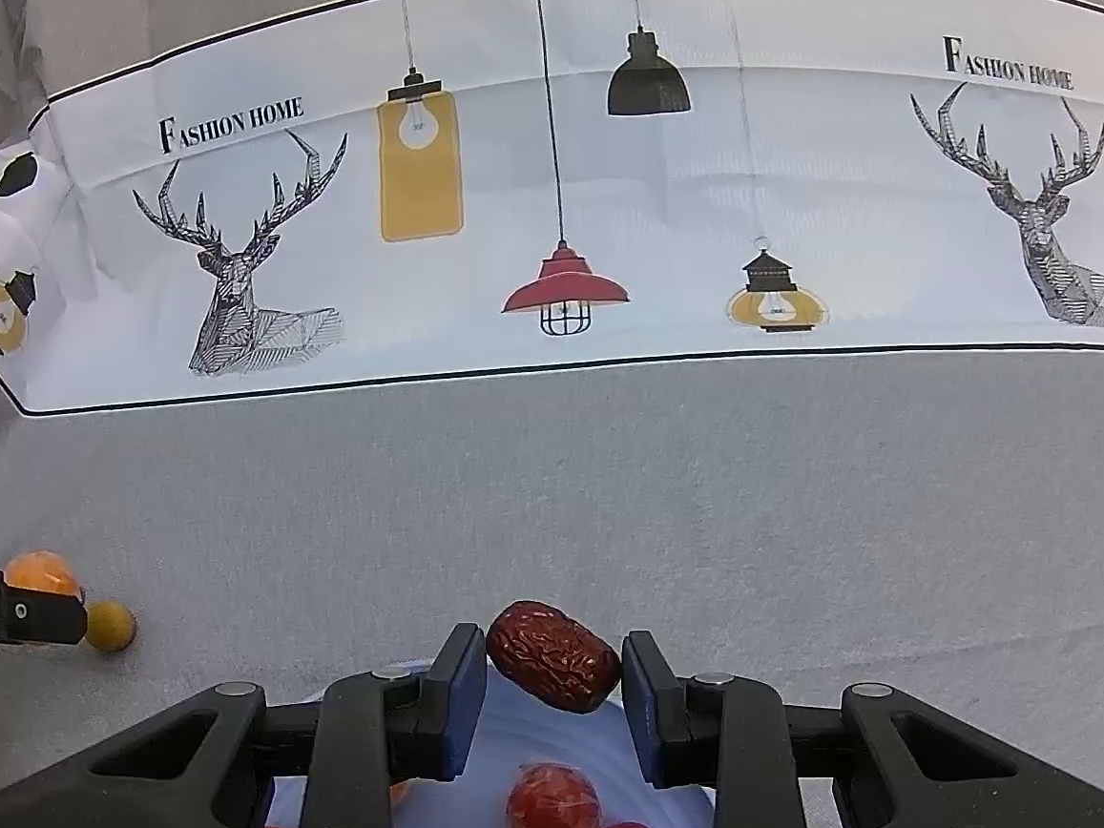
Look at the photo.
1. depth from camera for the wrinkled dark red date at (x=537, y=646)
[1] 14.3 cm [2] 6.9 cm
1
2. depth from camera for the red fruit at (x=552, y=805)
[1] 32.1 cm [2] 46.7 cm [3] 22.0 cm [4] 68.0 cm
3
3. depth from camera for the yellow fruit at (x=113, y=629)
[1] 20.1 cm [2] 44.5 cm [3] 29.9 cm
3
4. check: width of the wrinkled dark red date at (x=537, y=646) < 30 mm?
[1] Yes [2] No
1
